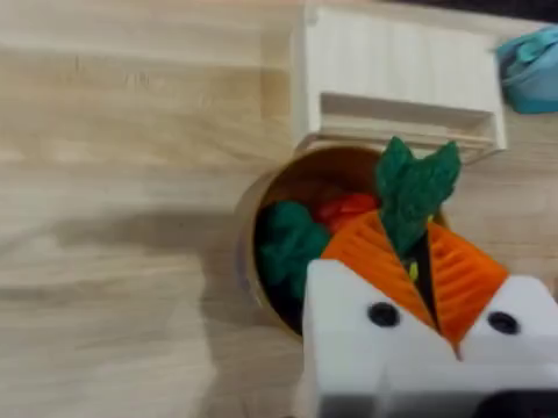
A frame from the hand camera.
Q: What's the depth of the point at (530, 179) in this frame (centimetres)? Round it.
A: 43
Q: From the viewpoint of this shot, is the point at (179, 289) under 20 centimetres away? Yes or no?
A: No.
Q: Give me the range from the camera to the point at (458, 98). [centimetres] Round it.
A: 37
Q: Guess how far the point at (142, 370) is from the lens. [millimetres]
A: 309
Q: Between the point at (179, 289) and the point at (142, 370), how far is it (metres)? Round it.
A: 0.06
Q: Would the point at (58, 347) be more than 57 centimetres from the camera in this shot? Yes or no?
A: No.
